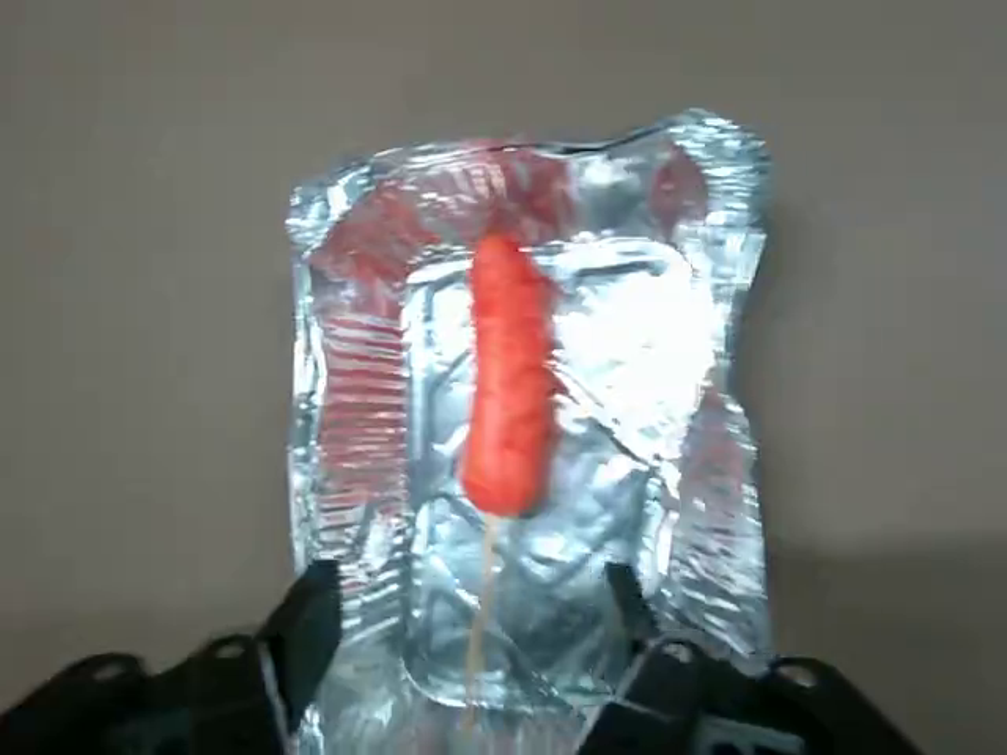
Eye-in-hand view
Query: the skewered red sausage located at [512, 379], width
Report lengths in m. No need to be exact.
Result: 0.03
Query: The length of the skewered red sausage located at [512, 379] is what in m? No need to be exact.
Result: 0.10
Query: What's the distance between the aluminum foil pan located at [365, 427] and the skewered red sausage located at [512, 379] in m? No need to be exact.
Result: 0.06
